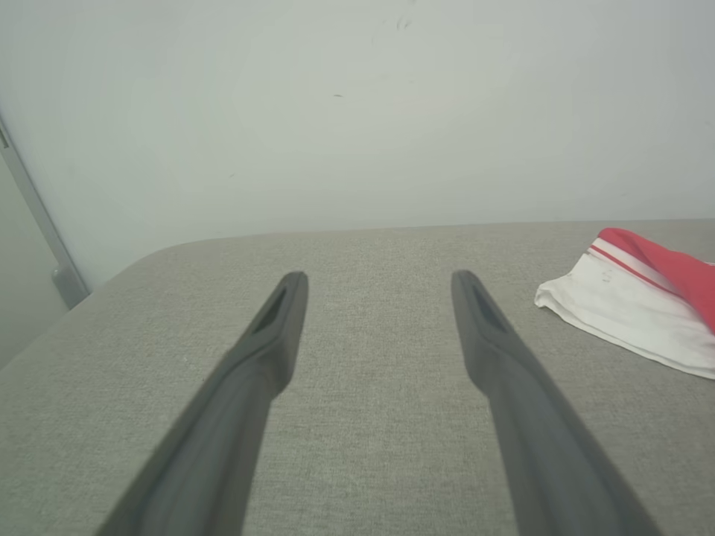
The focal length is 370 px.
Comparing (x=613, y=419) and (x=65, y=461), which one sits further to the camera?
(x=65, y=461)

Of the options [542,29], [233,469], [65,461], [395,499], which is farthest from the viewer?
[542,29]

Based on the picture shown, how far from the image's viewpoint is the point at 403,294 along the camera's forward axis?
34.1 cm

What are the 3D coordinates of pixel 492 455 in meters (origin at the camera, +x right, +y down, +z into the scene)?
(0.077, 0.108, 0.203)

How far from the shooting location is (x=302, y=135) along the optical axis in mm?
616

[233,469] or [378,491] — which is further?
[378,491]

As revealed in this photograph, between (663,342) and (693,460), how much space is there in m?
0.090

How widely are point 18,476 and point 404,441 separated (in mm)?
246

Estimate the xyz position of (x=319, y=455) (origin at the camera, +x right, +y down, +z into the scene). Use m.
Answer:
(-0.023, 0.112, 0.220)

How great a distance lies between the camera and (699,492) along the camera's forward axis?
0.170 meters

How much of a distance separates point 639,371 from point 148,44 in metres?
0.754

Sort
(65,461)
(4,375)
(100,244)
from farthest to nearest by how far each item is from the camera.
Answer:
(100,244) > (4,375) > (65,461)

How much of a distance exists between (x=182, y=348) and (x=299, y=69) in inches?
17.88

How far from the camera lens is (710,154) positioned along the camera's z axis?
53.6 centimetres

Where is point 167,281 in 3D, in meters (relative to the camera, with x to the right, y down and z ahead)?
(-0.216, 0.015, 0.435)

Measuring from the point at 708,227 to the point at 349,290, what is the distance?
45.3 cm

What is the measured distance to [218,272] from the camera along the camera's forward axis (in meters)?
0.434

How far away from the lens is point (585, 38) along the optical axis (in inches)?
19.17

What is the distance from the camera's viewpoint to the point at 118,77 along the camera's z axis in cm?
60.6

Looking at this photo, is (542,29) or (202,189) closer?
(542,29)

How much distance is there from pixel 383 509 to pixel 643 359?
20.5 cm

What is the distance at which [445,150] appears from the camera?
1.954 feet

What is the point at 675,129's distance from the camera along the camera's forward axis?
1.724 feet
